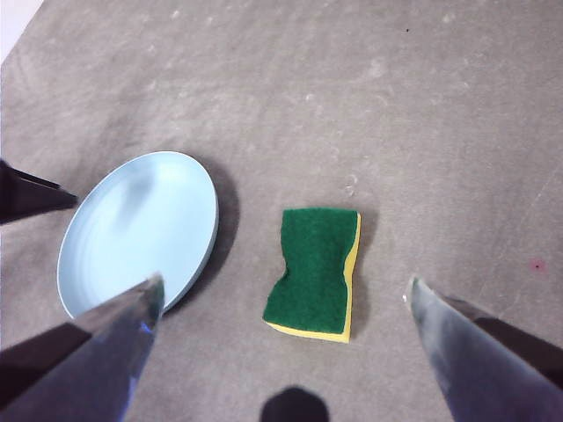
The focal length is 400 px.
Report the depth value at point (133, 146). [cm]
52.3
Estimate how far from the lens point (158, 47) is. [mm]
602
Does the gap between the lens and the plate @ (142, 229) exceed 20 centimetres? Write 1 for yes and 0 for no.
1
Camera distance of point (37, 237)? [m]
0.520
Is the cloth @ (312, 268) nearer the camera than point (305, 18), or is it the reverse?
cloth @ (312, 268)
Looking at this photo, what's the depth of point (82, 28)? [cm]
72.9
